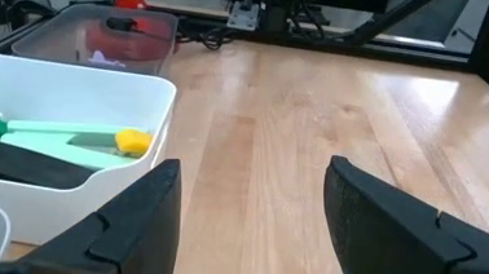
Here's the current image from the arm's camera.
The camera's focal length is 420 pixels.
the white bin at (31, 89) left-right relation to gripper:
left
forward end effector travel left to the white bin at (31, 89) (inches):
10.3
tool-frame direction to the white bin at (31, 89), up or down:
down
